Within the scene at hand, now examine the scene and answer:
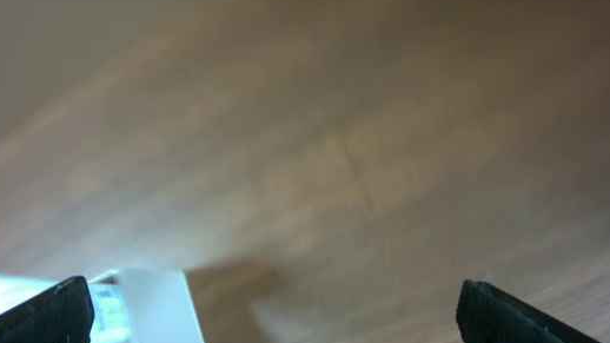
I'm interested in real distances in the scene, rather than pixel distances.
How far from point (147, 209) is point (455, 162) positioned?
36.0 centimetres

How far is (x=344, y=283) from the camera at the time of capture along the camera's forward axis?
37.7 cm

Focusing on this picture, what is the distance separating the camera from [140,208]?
475 millimetres

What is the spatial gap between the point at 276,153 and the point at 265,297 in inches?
6.17

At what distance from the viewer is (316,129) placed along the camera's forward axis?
43.6cm

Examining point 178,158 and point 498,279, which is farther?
point 178,158

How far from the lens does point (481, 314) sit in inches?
3.51

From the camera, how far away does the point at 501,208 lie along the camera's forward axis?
1.174ft

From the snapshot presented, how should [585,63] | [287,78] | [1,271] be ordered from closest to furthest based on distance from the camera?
[585,63]
[287,78]
[1,271]

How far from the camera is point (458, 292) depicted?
0.35 m

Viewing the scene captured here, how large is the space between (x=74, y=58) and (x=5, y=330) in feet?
1.86

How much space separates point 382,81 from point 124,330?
13.89 inches

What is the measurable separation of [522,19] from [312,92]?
0.767 feet

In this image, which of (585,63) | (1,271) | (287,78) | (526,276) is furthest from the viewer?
(1,271)

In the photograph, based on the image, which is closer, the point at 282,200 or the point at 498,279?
the point at 498,279

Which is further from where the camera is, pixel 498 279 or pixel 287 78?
pixel 287 78

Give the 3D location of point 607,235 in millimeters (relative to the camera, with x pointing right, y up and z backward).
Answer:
(249, -52, -329)

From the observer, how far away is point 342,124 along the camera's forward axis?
1.406ft

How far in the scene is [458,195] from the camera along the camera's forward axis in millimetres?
371

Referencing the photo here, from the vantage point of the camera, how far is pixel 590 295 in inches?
12.62

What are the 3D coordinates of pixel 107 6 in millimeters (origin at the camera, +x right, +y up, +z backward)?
(-260, 217, -479)

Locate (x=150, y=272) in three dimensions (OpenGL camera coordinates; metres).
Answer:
(-0.151, -0.099, -0.369)

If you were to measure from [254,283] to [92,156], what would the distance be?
1.027 feet
